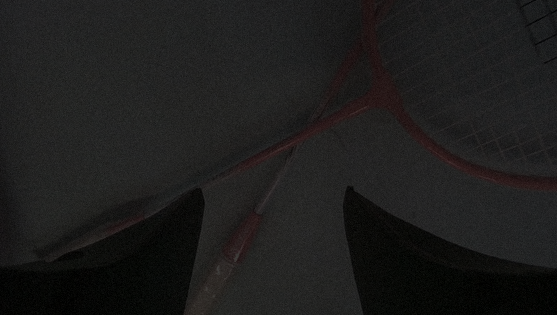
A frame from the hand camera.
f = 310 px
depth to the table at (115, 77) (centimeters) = 24.0
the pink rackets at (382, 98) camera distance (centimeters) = 17.1
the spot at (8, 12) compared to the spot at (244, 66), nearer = spot at (244, 66)
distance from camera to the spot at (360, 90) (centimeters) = 18.8
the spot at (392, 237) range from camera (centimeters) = 8.8
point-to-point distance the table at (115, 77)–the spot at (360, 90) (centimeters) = 18.8
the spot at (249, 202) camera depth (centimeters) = 23.9
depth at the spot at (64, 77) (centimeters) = 25.5
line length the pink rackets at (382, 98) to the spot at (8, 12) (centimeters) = 30.6
